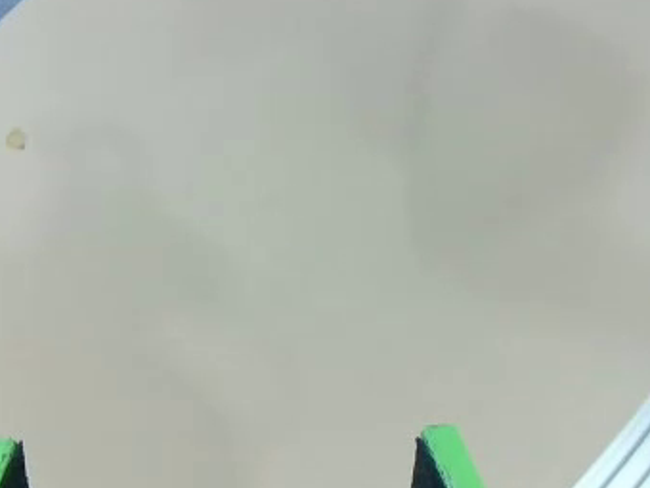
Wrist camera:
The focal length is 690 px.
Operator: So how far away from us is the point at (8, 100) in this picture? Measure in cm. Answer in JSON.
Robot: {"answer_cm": 52.3}
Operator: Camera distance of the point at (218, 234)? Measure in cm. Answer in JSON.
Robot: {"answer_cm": 50.6}
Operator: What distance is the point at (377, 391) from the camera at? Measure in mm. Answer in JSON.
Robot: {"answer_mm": 488}
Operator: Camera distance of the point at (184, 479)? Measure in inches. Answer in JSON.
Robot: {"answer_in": 18.5}
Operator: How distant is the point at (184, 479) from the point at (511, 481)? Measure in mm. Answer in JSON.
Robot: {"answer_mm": 238}
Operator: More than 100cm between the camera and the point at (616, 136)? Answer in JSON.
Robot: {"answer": false}
